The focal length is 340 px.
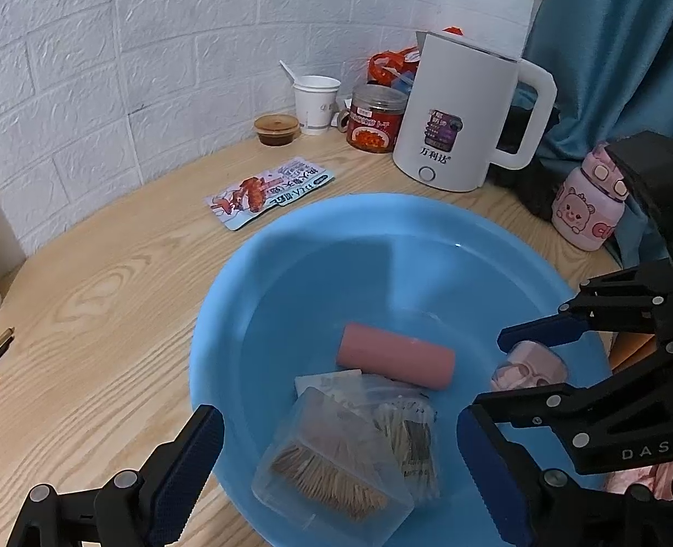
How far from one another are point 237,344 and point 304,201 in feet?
0.77

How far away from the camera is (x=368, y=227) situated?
23.4cm

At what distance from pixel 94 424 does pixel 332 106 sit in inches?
19.22

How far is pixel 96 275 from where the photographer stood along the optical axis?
0.27m

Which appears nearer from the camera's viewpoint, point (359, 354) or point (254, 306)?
point (254, 306)

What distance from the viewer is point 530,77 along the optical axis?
31.0cm

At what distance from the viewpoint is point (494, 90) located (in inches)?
12.70

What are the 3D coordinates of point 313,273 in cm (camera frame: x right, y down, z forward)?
(-1.5, 0.0, 22.1)

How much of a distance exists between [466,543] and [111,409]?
0.798 ft

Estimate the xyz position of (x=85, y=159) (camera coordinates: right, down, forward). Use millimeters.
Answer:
(-280, -140, 288)

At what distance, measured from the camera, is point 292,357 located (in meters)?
0.21

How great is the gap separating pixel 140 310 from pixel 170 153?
23.4 centimetres

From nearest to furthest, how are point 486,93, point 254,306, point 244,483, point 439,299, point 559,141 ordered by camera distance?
point 244,483 → point 254,306 → point 439,299 → point 486,93 → point 559,141

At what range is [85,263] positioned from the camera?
27.8cm

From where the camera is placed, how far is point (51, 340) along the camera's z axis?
216 mm

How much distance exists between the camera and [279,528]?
9.4cm

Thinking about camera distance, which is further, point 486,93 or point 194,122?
point 194,122

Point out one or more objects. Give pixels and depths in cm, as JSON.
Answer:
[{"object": "blue basin", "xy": [231, 297], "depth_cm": 16.5}]
